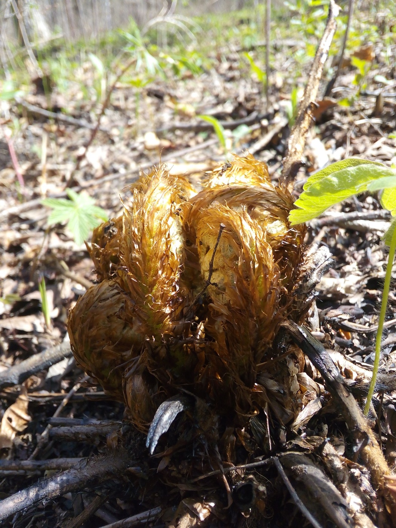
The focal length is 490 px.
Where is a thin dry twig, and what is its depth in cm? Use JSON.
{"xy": [104, 109], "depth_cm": 40.6}
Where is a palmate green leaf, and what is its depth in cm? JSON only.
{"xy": [75, 214], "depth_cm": 34.3}
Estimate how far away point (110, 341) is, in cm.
22.6
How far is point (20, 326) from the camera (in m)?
0.33
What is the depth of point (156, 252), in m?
0.21
